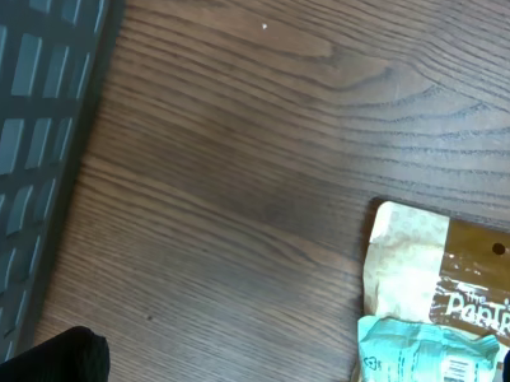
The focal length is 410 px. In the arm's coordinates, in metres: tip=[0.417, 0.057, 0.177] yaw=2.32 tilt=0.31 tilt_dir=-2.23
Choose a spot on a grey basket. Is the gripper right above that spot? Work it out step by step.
Grey basket: at (3, 38)
Where the gripper would land: (313, 215)
Offset right in the image ≈ -0.113 m
Offset up in the image ≈ 0.086 m
Image right, in the arm's axes = (cos(yaw), sin(yaw)) = (cos(2.32), sin(2.32)) = (-0.681, 0.732)
Image up, in the arm's axes = (-sin(yaw), cos(yaw)) = (-0.732, -0.681)
Move = offset right × image right + offset up × image up = -0.113 × (-0.681, 0.732) + 0.086 × (-0.732, -0.681) = (0.014, -0.141) m
Goal = tip + move = (0.417, 0.057) + (0.014, -0.141) = (0.431, -0.084) m
Length of the move = √(0.014² + (-0.141)²) = 0.142 m
Lined up (within 0.02 m)? 0.142 ≥ 0.02, so no
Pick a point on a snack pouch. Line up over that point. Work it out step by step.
Snack pouch: at (472, 279)
Where the gripper would land: (313, 215)
Offset right in the image ≈ 0.095 m
Offset up in the image ≈ -0.031 m
Image right, in the arm's axes = (cos(yaw), sin(yaw)) = (cos(2.32), sin(2.32)) = (-0.681, 0.732)
Image up, in the arm's axes = (-sin(yaw), cos(yaw)) = (-0.732, -0.681)
Move = offset right × image right + offset up × image up = 0.095 × (-0.681, 0.732) + (-0.031) × (-0.732, -0.681) = (-0.042, 0.091) m
Goal = tip + move = (0.417, 0.057) + (-0.042, 0.091) = (0.375, 0.148) m
Length of the move = √((-0.042)² + 0.091²) = 0.100 m
Lined up to begin with (within 0.02 m)? 0.100 ≥ 0.02, so no
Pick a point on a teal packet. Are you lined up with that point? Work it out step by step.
Teal packet: at (427, 368)
Where the gripper would land: (313, 215)
Offset right in the image ≈ 0.068 m
Offset up in the image ≈ -0.080 m
Image right, in the arm's axes = (cos(yaw), sin(yaw)) = (cos(2.32), sin(2.32)) = (-0.681, 0.732)
Image up, in the arm's axes = (-sin(yaw), cos(yaw)) = (-0.732, -0.681)
Move = offset right × image right + offset up × image up = 0.068 × (-0.681, 0.732) + (-0.080) × (-0.732, -0.681) = (0.012, 0.104) m
Goal = tip + move = (0.417, 0.057) + (0.012, 0.104) = (0.429, 0.161) m
Length of the move = √(0.012² + 0.104²) = 0.105 m
Lined up (within 0.02 m)? 0.105 ≥ 0.02, so no
